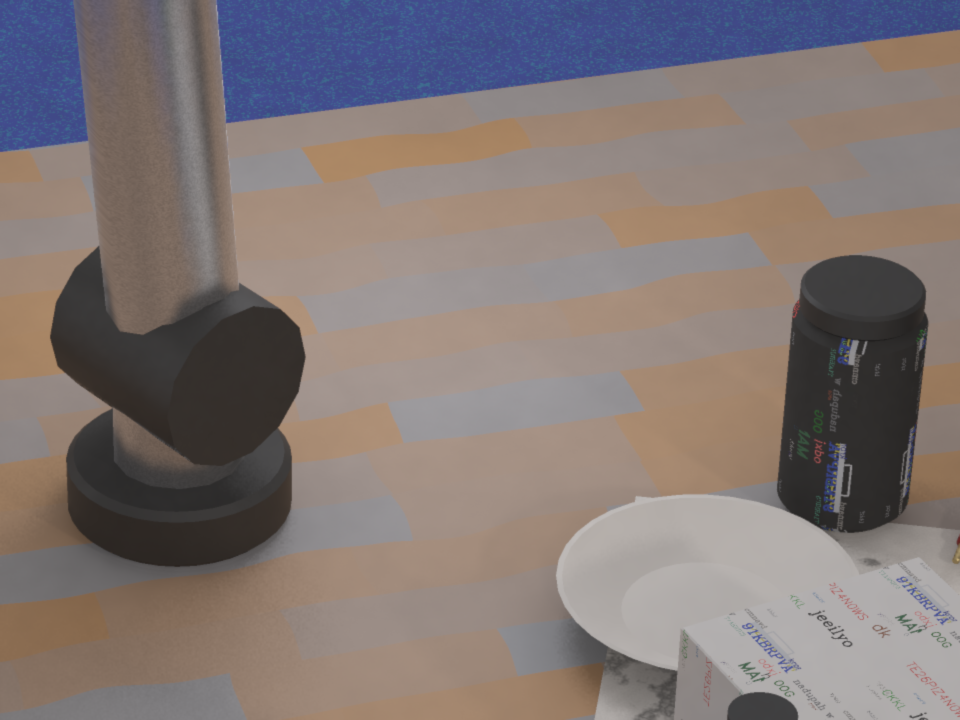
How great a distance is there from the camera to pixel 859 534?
6.480 feet

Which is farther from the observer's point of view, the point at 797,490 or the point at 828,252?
the point at 828,252

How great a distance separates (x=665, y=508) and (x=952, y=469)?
18.1cm

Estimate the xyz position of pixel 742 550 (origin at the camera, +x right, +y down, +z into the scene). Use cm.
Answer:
(13.8, 10.0, 194.4)

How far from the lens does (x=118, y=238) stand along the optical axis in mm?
1855

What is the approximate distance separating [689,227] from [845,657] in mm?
553

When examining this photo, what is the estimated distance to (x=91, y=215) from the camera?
2235 millimetres

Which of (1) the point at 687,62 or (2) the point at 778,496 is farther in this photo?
(1) the point at 687,62

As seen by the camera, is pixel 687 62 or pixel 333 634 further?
pixel 687 62

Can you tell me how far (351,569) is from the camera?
1.937m

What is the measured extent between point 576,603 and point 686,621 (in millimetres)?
60

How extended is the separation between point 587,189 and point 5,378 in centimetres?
40.5

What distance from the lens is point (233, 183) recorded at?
2273mm

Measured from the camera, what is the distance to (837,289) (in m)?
1.923

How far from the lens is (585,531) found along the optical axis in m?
1.929

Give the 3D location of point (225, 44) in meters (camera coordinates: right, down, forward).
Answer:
(-0.282, -0.350, 4.108)

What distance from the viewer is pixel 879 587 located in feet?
5.865

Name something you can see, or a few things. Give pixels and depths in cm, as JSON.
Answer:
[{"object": "plate", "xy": [688, 568], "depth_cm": 193.7}]
